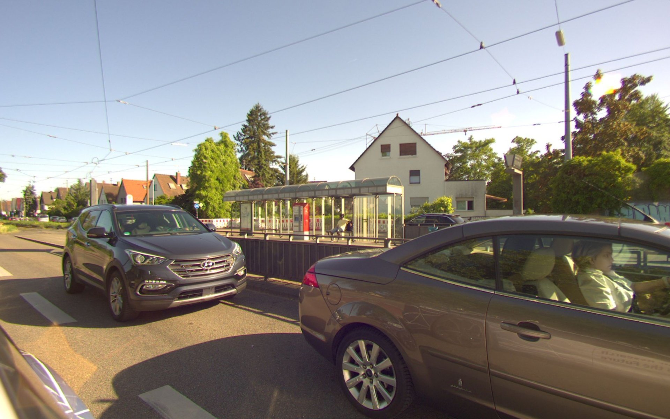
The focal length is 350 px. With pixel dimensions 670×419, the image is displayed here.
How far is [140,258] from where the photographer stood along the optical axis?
15.6 ft

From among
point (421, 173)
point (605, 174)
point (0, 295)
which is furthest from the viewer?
point (421, 173)

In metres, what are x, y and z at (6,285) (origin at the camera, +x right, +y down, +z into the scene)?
(-6.88, 1.60, 7.40)

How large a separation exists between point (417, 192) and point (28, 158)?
31572 mm

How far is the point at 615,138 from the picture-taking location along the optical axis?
73.5 ft

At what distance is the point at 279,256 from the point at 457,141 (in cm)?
5596

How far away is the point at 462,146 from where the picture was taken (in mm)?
56602

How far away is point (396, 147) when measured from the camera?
36.3 meters

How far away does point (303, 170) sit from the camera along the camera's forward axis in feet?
213

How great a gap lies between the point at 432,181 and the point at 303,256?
3119 cm

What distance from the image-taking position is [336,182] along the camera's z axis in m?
16.8

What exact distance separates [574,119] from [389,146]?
54.3 feet

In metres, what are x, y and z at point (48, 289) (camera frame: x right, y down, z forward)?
(-5.71, 1.60, 7.07)

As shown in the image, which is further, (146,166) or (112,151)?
(146,166)

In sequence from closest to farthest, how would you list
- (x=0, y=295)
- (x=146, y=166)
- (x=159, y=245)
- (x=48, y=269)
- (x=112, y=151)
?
(x=159, y=245) < (x=0, y=295) < (x=48, y=269) < (x=112, y=151) < (x=146, y=166)

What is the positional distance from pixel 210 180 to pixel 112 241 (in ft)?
133

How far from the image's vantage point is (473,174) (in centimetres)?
5267

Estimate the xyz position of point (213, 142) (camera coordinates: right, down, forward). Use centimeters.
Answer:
(-1657, -914, 4963)

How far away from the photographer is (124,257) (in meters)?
4.69

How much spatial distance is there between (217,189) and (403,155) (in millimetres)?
23647

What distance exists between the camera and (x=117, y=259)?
467 cm

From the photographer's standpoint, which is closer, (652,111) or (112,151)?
(112,151)

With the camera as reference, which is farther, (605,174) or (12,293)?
(605,174)
